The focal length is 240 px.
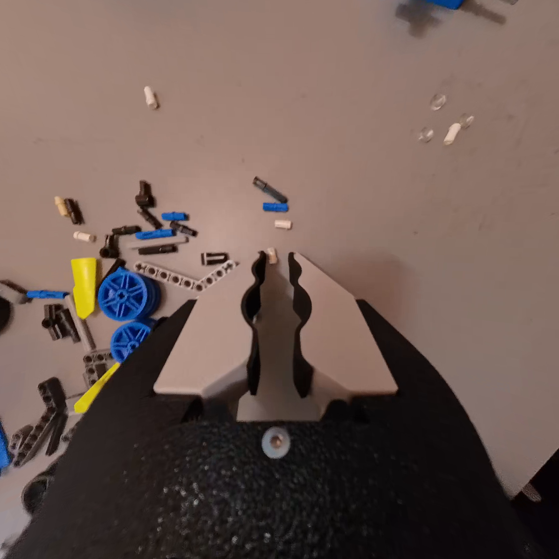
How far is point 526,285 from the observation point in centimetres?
15.1

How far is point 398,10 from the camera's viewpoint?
14.1 cm

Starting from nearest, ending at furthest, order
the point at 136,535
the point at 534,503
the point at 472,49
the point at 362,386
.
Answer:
the point at 136,535
the point at 362,386
the point at 472,49
the point at 534,503

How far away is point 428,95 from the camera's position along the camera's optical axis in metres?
0.144

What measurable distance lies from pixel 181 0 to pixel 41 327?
22.8 cm

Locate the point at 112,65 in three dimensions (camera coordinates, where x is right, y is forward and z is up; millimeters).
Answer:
(-104, 148, 134)

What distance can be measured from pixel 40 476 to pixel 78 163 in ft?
0.661

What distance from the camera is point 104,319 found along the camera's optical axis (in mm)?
161

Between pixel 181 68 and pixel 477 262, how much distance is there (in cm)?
22.2

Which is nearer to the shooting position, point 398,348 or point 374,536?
point 374,536

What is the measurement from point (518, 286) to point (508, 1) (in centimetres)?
15.8

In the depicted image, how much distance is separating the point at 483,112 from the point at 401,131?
0.049 meters

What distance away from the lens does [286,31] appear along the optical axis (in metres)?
0.143

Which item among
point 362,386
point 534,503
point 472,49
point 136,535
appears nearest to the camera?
point 136,535

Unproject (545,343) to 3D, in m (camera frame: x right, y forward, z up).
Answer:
(0.171, 0.154, -0.041)

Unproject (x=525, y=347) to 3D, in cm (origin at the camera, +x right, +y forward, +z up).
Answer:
(15.9, 15.4, -4.4)

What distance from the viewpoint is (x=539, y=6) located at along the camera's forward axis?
13.8cm

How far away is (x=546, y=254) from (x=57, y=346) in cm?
32.7

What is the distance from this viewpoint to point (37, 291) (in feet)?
0.515

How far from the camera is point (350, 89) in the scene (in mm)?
145

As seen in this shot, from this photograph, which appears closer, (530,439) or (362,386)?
(362,386)

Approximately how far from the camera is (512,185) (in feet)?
0.481

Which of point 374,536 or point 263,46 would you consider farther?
point 263,46
